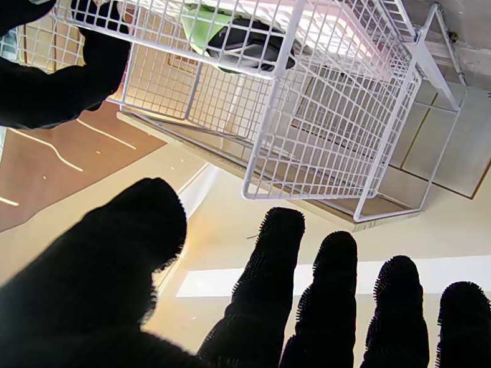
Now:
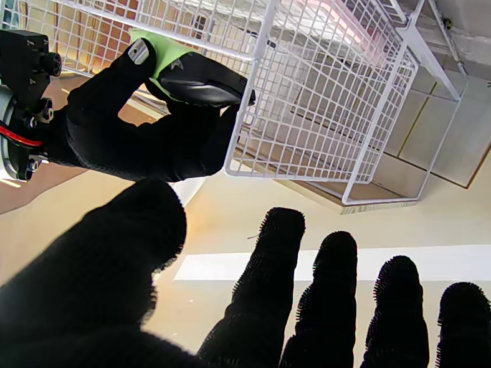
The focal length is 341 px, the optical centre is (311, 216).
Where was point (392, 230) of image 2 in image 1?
[399, 243]
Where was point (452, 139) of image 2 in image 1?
[455, 150]
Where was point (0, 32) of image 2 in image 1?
moved
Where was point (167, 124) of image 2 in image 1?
moved
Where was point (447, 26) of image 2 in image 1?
[453, 39]
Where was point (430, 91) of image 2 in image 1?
[432, 103]
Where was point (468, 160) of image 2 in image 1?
[471, 170]
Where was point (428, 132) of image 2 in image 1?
[430, 143]
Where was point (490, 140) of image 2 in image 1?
out of view
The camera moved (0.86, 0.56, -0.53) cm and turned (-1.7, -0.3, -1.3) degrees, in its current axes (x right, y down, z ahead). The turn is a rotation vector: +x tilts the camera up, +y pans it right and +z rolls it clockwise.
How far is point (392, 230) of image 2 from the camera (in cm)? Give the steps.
Same point in image 1: (399, 243)
Lens distortion: small
With the camera's turn undone = (399, 243) rotated by (1.7, 0.3, 1.3) degrees = (400, 235)
Parallax in x = 400 - 392 = 8 px, too small to triangulate
Depth: about 52.9 cm
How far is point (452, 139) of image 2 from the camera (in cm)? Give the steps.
Same point in image 1: (455, 150)
Lens distortion: small
With the camera's turn undone = (455, 150) rotated by (1.7, 0.3, 1.3) degrees = (460, 143)
Parallax in x = 460 - 452 = 8 px, too small to triangulate
Depth: about 49.9 cm
